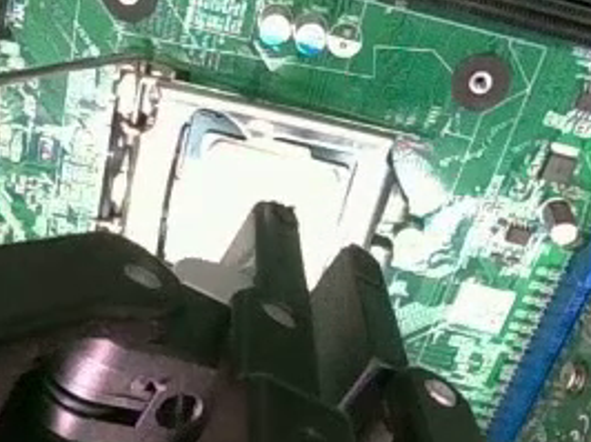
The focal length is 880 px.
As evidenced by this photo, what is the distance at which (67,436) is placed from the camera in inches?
4.17

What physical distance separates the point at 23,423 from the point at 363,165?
0.358 feet

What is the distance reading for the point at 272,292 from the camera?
0.12 meters

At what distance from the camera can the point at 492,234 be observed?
0.21m

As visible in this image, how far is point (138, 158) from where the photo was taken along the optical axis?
0.20 m

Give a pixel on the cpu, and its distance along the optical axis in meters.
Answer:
(249, 183), 0.196 meters

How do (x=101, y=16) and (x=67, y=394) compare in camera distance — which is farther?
(x=101, y=16)

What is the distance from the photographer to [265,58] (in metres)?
0.19

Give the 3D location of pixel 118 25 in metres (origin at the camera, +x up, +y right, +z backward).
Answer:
(0.041, -0.037, -0.189)

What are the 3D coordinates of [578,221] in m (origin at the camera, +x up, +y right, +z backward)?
(0.000, 0.063, -0.203)

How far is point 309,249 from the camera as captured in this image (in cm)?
20.2

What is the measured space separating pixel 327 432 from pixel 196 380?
0.073ft

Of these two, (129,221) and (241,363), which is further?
(129,221)

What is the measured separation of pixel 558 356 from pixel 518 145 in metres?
0.05

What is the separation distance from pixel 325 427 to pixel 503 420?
0.14 metres

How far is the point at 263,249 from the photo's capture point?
13.4 centimetres

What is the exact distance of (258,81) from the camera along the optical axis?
193mm
